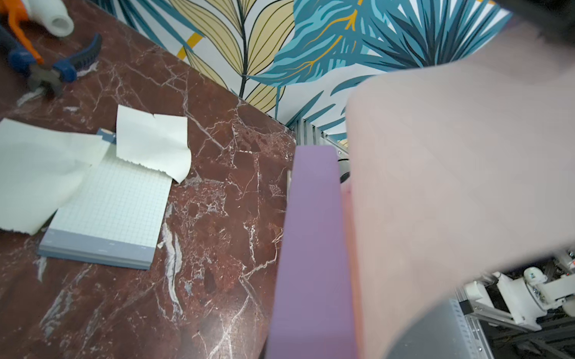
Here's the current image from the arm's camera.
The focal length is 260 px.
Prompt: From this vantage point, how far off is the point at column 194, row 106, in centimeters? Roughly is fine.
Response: 47 centimeters

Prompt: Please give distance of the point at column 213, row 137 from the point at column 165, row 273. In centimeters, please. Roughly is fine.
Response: 24 centimeters

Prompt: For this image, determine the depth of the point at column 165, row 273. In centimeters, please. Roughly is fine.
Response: 29 centimeters

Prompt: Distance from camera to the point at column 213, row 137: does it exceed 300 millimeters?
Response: yes

